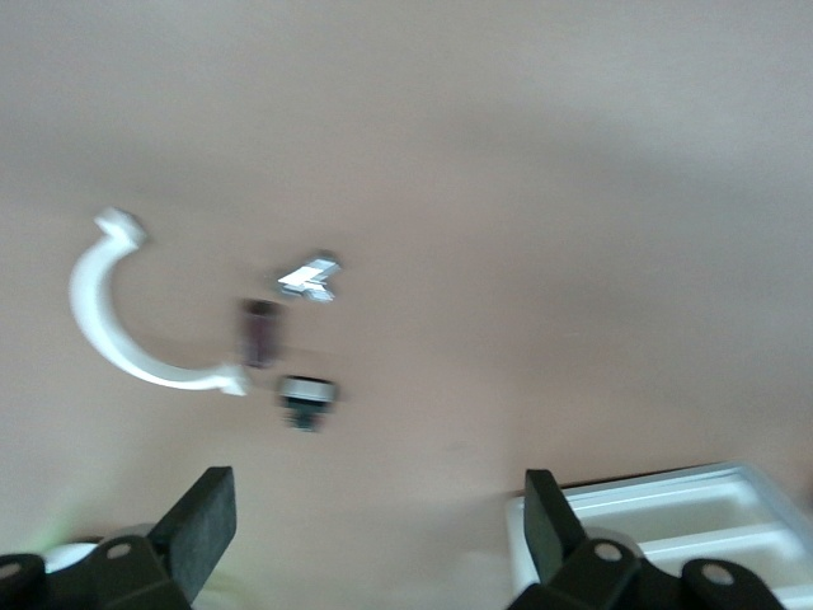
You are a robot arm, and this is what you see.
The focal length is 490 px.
1. How far away is the clip seen at (x=109, y=323) from the hand's fingertips?
416 millimeters.
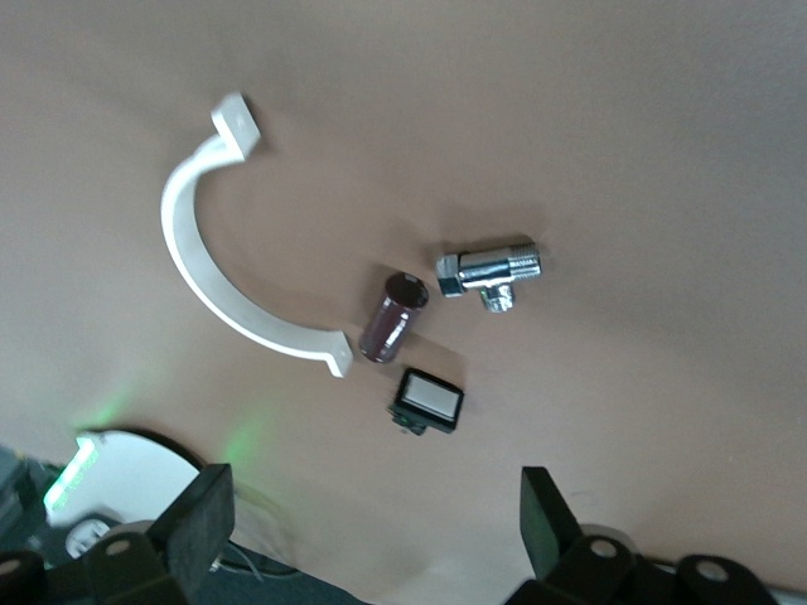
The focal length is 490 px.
2. How far away is the white curved bracket seen at (x=216, y=270) from the hand's fingertips?
243 millimeters.
